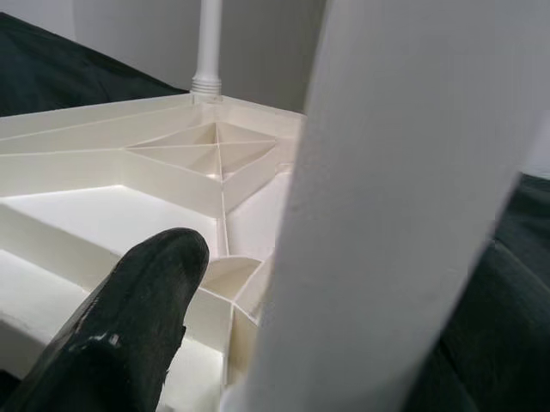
Operator: Estimate, in the real 3D scene, the distance from the spot at [394, 170] to the spot at [220, 202]. I need it in cm. Answer in a sentence.
Robot: From the spot at [394, 170] to the spot at [220, 202] it is 22.6 centimeters.
Operator: Please identify which of the spot at [394, 170] and the spot at [220, 202] is nearest the camera. Answer in a sentence.
Robot: Of the spot at [394, 170] and the spot at [220, 202], the camera is closer to the spot at [394, 170].
Operator: What's the z-distance of the spot at [370, 120] from the camera (cm)? Answer in a sentence.
Robot: The estimated depth of the spot at [370, 120] from the camera is 5.4 centimeters.
Operator: What's the distance between the spot at [174, 294] and the spot at [370, 120] (cm)? Answer in a sentence.
Robot: The direct distance between the spot at [174, 294] and the spot at [370, 120] works out to 5.6 centimeters.
Operator: Please compare the spot at [229, 313] and the spot at [283, 383] and say which is nearer to the camera. Answer in a sentence.
Robot: Depth-wise, of the spot at [229, 313] and the spot at [283, 383], the nearer is the spot at [283, 383].
Operator: Tell me how far into the scene the spot at [148, 319] sits, measured from the camera. I need it in cm. Answer in a sentence.
Robot: In camera coordinates, the spot at [148, 319] has a depth of 6.7 centimeters.
